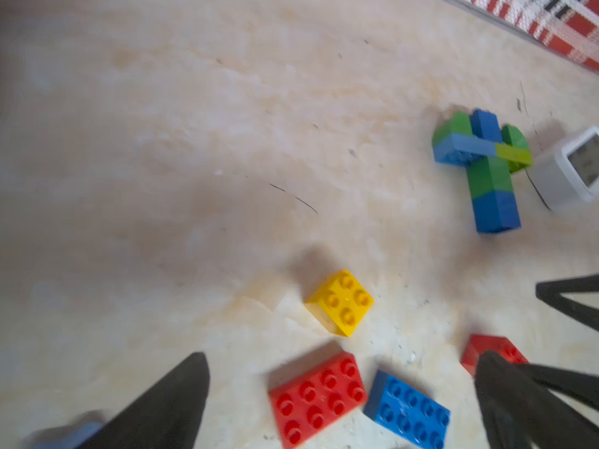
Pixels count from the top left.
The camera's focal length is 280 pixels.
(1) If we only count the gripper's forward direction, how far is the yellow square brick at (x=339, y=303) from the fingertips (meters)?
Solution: 0.080
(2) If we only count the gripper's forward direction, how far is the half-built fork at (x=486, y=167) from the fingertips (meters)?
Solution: 0.238
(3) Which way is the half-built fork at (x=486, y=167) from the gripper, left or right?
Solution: right
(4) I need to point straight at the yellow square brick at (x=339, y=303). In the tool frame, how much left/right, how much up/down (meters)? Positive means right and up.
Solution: -0.001, -0.050
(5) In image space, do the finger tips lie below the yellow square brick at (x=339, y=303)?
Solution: yes
